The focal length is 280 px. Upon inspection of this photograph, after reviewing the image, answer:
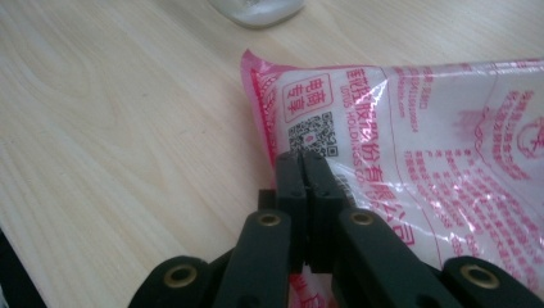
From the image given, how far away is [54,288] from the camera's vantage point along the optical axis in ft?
0.377

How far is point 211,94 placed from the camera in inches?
6.97

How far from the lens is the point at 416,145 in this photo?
0.435 ft

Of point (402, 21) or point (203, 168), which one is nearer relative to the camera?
point (203, 168)

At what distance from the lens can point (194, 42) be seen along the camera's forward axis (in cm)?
19.8

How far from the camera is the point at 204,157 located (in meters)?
0.154

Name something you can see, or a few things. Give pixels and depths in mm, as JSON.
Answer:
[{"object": "bag", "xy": [435, 128], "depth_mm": 135}]

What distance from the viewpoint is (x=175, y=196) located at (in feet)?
0.461

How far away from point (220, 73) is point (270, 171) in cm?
7.9

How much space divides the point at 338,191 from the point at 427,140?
0.081 meters

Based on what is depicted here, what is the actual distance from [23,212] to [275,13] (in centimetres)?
19.4

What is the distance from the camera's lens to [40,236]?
0.124 metres

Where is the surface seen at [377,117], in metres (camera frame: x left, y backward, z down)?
(-0.049, -0.127, -0.017)

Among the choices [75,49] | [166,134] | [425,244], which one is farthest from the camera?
[75,49]

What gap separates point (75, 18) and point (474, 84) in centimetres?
25.7

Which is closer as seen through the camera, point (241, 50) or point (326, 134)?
point (326, 134)

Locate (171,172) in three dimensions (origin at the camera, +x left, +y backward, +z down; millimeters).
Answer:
(53, -147, 10)

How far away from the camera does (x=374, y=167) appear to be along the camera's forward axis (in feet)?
0.411
